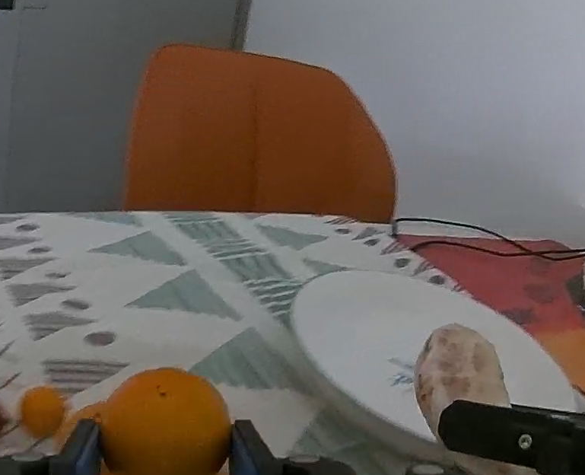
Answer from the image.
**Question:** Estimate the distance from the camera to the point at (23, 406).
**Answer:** about 23.7 centimetres

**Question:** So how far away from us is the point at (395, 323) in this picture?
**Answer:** about 41.8 centimetres

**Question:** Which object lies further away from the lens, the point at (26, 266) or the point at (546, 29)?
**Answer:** the point at (546, 29)

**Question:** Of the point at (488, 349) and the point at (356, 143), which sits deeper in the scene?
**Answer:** the point at (356, 143)

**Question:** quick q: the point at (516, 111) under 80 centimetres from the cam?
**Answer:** no

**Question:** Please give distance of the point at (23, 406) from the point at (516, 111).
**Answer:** about 100.5 centimetres

